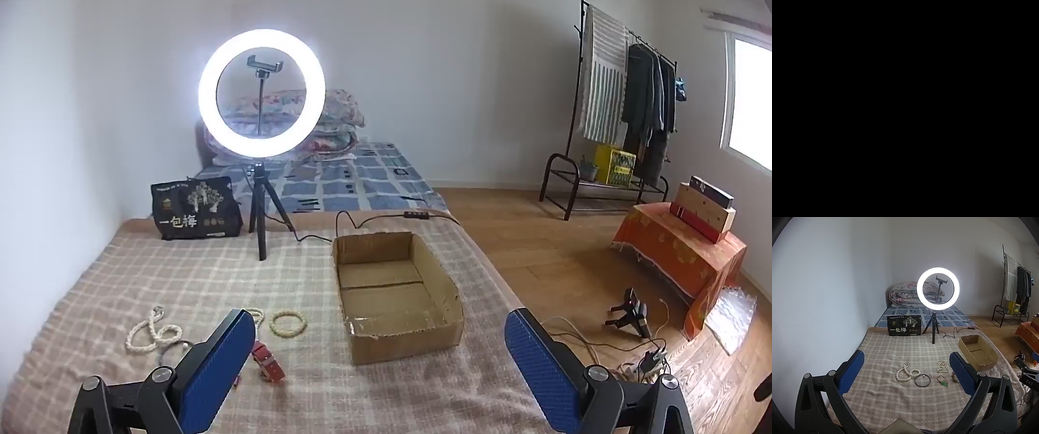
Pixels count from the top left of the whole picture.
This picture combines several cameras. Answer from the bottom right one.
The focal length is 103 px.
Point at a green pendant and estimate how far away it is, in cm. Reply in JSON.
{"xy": [941, 381], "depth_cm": 37.9}
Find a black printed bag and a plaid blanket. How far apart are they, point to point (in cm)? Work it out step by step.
Black printed bag: pixel (904, 325), depth: about 70.5 cm
Plaid blanket: pixel (889, 392), depth: about 34.2 cm
Difference in the image plane: about 26.8 cm
Depth difference = 70.5 - 34.2 = 36.3 cm
Straight-line distance = sqrt(difference in the image plane^2 + depth difference^2) = sqrt(26.8^2 + 36.3^2) = 45.1 cm
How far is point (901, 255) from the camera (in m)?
1.49
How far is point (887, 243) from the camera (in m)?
1.17
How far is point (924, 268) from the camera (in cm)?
157.5
